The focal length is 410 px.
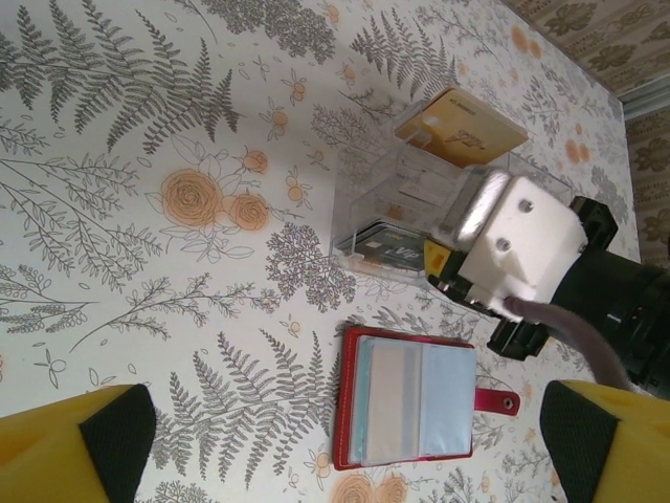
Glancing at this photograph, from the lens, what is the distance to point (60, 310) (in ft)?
0.727

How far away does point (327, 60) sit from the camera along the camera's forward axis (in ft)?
1.178

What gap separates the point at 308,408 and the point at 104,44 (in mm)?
279

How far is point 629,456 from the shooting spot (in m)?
0.066

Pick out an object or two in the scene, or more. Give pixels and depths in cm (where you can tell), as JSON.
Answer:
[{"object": "clear tray", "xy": [361, 199]}, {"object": "tan card", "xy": [461, 128], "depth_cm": 28.0}]

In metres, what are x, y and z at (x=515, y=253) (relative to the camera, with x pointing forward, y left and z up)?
(0.184, -0.080, 0.000)

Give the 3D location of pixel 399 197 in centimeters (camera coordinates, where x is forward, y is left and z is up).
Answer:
(30.1, -4.5, 4.0)

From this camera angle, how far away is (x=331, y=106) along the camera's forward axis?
1.163 ft

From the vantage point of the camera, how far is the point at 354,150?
361 mm

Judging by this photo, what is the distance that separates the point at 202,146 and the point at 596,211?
0.250 meters

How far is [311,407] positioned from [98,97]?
0.820 ft

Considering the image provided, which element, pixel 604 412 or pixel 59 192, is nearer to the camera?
pixel 604 412

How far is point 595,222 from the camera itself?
0.764 ft

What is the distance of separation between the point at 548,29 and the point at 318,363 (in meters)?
0.647

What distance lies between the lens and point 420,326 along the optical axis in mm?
374

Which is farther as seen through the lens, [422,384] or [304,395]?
[422,384]

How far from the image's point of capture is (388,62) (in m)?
0.406

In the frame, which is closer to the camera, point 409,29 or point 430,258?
point 430,258
